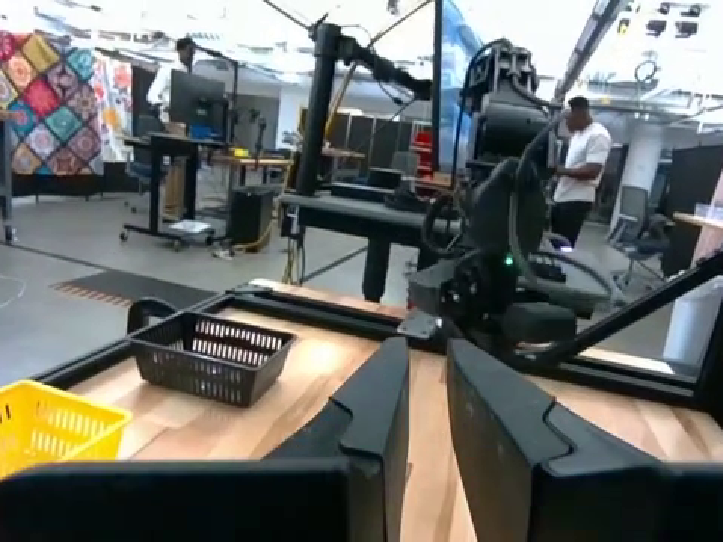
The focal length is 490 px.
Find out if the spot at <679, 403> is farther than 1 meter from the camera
No.

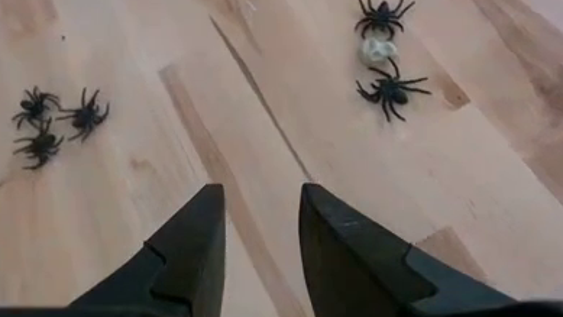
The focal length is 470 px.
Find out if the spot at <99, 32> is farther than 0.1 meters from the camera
Yes.

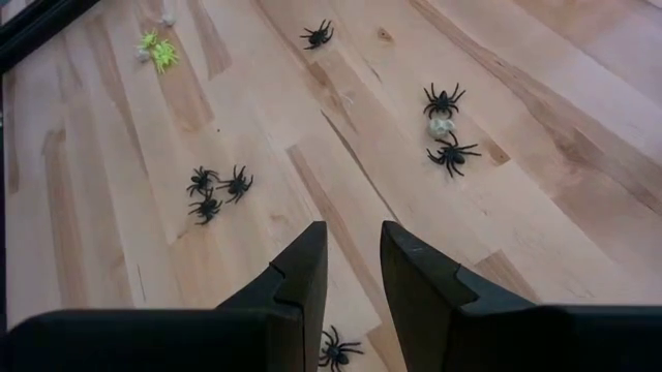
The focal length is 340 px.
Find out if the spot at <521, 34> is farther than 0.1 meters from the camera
Yes.

